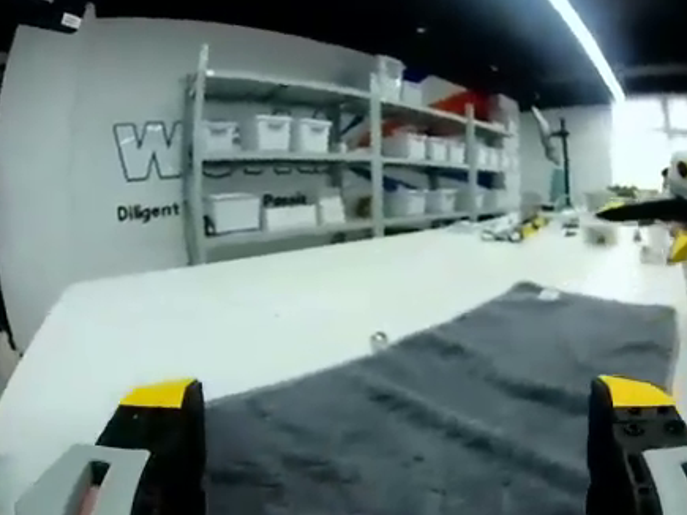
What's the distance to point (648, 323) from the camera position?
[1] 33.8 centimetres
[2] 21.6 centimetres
1

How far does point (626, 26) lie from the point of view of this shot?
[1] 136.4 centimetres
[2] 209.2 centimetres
2

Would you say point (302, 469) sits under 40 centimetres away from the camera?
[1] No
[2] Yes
2

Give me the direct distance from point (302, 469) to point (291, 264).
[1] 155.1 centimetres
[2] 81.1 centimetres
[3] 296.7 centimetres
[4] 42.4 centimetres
2

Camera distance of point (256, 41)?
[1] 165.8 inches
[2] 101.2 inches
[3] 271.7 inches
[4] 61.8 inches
2

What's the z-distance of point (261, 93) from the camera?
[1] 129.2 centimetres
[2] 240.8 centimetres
2

